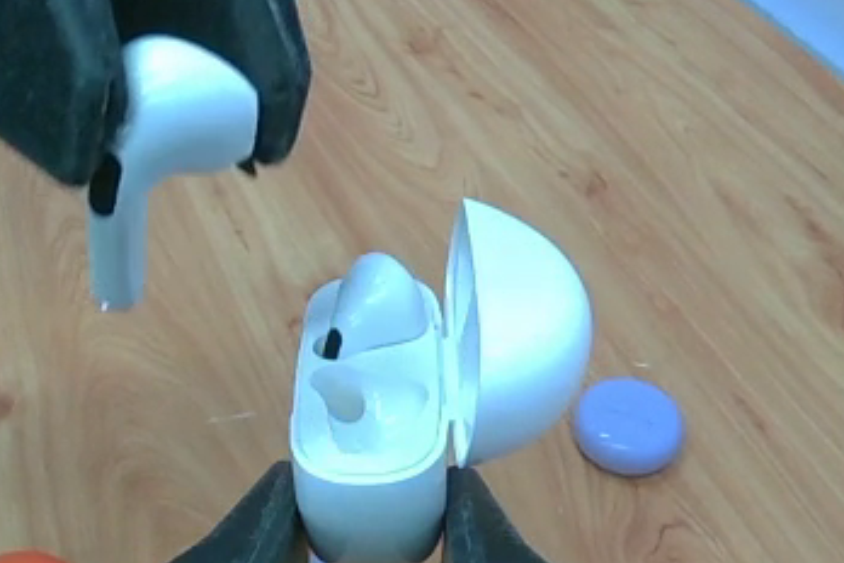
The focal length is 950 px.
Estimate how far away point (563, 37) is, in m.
0.691
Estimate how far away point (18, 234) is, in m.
0.504
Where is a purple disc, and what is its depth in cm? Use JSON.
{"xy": [631, 425], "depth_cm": 41.7}
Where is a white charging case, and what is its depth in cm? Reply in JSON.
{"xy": [379, 440], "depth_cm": 11.9}
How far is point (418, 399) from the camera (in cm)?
12.3
